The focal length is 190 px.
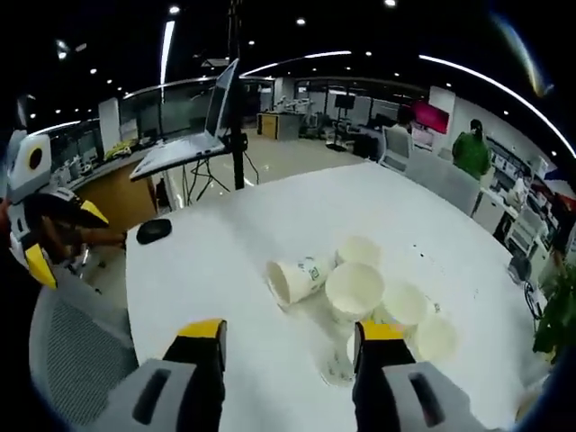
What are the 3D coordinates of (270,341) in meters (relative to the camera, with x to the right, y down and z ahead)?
(-0.026, 0.153, 0.228)

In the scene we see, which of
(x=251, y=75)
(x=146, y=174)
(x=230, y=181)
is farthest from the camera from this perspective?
(x=251, y=75)

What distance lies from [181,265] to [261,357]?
0.228m

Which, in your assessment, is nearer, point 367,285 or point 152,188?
point 367,285

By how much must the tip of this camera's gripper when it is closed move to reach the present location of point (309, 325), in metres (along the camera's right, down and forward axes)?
(0.018, 0.084, 0.125)

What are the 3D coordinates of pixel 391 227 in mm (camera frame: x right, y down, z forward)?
(284, -9, 473)

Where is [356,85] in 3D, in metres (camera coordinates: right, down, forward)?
(1.709, -3.672, 3.486)

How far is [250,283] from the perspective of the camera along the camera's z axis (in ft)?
1.002

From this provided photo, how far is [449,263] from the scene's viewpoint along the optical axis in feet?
1.206

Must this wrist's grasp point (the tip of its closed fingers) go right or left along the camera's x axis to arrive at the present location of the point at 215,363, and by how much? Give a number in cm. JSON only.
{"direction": "left", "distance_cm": 4.3}

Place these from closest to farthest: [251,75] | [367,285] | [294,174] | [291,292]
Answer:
[367,285], [291,292], [294,174], [251,75]

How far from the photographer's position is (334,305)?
20.1 centimetres

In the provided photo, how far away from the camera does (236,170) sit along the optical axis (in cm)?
63.5

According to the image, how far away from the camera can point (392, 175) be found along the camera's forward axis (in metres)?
0.879

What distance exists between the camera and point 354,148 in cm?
345.3

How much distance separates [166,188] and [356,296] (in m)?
1.834

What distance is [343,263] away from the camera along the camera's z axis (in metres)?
0.240

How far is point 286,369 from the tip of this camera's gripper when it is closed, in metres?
0.143

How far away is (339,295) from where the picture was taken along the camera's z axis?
21.1cm

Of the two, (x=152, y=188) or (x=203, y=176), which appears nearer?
(x=152, y=188)

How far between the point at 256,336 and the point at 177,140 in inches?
29.59

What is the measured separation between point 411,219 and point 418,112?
2233 millimetres

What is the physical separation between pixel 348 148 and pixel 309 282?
414.7 centimetres

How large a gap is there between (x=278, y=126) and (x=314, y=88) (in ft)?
6.367

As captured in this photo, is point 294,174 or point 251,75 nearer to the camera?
point 294,174

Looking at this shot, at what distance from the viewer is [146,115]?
3.283m

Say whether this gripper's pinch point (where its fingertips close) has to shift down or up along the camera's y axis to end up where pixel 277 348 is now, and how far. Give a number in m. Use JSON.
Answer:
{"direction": "down", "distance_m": 0.105}
